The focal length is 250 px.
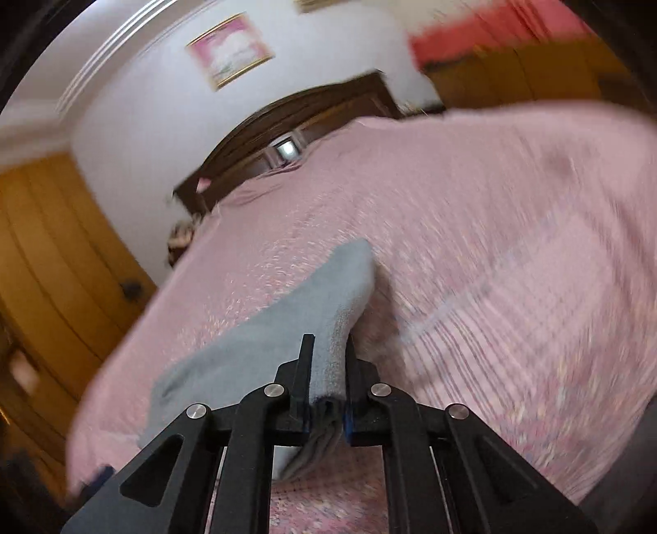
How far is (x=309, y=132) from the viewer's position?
2191 mm

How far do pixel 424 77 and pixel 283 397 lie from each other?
132.36 inches

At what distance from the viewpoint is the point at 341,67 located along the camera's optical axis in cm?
202.3

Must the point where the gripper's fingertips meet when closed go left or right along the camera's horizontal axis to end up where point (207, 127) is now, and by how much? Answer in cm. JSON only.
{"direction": "left", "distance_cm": 126.7}

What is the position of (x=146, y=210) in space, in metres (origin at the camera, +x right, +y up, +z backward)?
(-2.164, 0.773, -2.386)

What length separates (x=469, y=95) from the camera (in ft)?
5.614

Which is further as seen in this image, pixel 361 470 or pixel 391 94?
pixel 391 94

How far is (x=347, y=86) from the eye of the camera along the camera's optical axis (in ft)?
6.805

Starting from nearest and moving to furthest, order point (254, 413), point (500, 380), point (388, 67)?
point (254, 413), point (500, 380), point (388, 67)

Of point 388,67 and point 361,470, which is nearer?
point 361,470

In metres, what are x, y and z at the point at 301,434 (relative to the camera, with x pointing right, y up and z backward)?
(-0.008, -0.050, -0.067)

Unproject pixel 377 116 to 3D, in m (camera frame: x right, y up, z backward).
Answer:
(0.521, 1.629, -2.175)

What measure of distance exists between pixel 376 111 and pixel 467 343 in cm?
267.9

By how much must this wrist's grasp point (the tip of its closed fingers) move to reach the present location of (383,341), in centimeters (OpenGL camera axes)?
(4.8, -2.1, -8.1)

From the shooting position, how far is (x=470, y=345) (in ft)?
0.527

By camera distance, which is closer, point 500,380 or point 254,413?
point 254,413

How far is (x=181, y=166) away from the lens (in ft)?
7.410

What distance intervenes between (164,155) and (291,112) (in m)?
1.497

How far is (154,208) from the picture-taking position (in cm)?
240.1

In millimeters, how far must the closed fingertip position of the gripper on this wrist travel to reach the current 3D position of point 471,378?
104

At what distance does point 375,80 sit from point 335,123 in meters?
0.739

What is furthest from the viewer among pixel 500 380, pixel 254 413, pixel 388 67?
pixel 388 67

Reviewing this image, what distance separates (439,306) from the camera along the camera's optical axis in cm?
20.9

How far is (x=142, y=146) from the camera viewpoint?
202.6 cm

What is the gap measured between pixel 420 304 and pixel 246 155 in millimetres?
2558

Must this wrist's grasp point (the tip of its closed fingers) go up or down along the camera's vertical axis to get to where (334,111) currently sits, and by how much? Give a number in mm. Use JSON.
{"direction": "up", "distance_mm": 1662}

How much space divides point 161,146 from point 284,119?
1423mm
